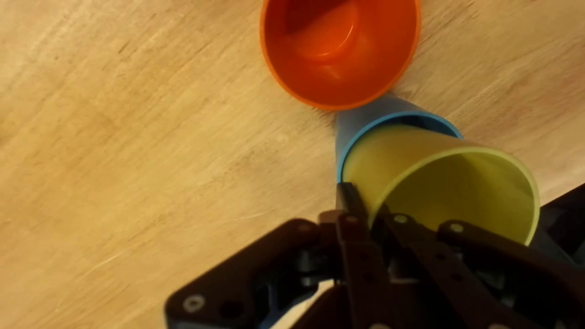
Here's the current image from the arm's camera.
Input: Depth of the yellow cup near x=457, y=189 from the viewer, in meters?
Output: ~0.196 m
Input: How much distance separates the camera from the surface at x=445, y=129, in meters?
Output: ~0.201 m
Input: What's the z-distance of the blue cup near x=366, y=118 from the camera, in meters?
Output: ~0.197 m
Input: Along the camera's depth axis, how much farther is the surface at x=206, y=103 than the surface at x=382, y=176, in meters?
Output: ~0.110 m
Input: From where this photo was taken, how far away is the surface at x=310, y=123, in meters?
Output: ~0.270 m
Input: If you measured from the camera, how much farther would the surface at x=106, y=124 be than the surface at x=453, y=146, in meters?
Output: ~0.121 m
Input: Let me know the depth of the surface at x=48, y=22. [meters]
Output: ~0.225 m
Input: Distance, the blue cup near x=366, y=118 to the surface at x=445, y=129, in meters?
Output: ~0.049 m
